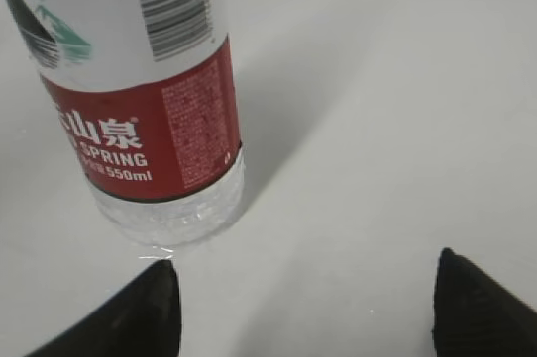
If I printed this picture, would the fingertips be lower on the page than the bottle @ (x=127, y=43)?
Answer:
yes
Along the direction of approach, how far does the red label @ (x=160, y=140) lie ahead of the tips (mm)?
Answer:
~54 mm
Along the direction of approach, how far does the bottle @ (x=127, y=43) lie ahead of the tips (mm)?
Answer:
~41 mm
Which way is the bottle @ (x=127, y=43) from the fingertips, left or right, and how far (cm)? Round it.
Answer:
left 5 cm
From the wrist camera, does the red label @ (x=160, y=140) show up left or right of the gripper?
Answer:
left
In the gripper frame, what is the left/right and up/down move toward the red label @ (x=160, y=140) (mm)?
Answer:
left 48 mm, then up 21 mm
